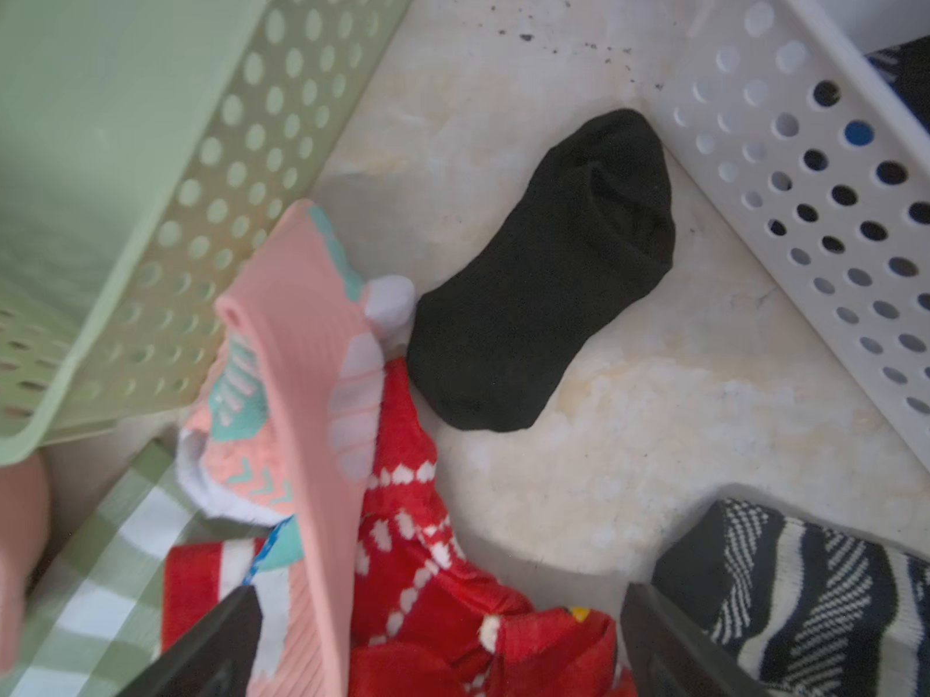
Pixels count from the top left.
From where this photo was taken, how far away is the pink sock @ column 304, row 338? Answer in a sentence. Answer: The range from the camera to the pink sock @ column 304, row 338 is 13.1cm.
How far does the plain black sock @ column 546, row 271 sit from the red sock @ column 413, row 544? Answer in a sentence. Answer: The vector from the red sock @ column 413, row 544 to the plain black sock @ column 546, row 271 has a length of 13.6cm.
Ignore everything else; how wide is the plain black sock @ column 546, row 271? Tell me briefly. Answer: The plain black sock @ column 546, row 271 measures 6.6cm across.
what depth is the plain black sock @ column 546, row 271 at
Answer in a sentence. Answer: From the lens, the plain black sock @ column 546, row 271 is about 18.2cm away.
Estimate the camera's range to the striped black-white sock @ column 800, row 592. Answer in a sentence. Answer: Seen from the camera, the striped black-white sock @ column 800, row 592 lies at a depth of 17.5cm.
